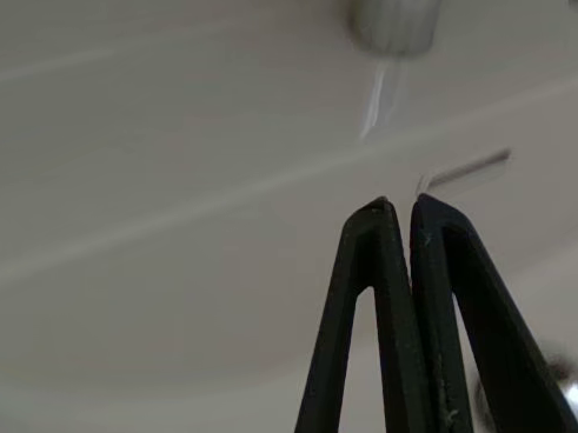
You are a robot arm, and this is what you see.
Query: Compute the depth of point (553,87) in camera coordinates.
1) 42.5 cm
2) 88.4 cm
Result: 1
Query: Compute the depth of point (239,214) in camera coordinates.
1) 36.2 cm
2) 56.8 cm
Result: 1
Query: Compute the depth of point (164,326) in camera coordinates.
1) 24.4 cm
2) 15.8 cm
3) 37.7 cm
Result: 3
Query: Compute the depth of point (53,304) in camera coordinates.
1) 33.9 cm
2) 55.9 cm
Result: 1
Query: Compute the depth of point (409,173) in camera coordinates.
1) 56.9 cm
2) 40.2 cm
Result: 2
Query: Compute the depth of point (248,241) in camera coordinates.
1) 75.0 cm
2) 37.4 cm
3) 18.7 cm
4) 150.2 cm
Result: 2
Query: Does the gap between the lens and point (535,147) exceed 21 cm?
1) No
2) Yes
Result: 2
